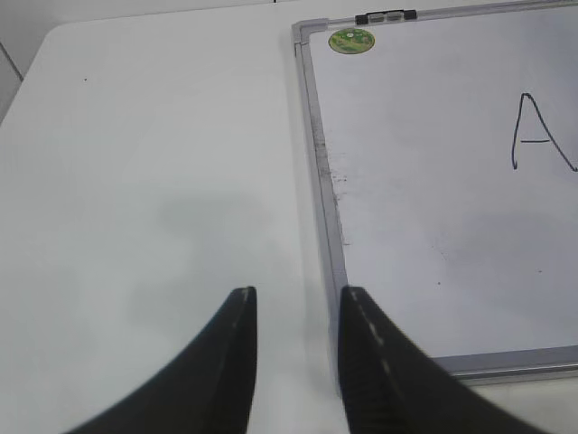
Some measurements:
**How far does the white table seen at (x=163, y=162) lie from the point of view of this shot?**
44.5 cm

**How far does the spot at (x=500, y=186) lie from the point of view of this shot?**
39.0 cm

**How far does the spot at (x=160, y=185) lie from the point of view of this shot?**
42.5 cm

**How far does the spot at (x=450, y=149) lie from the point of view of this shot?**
42.3 cm

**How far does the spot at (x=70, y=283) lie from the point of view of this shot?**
36.4 cm

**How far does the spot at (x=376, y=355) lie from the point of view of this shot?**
8.4 cm

